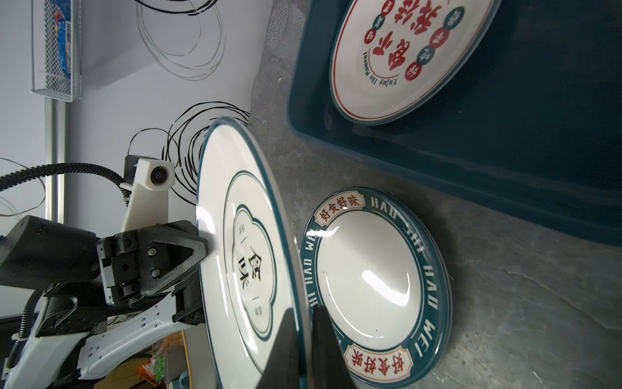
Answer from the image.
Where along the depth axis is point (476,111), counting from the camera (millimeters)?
That's 192 millimeters.
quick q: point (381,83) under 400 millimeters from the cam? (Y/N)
Y
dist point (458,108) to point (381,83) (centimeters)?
My estimate is 8.9 centimeters.
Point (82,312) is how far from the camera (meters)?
The depth is 0.274 meters.
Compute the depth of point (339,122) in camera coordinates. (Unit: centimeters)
Somewhere near 31.3 centimeters.
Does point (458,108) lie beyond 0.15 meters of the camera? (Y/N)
Y
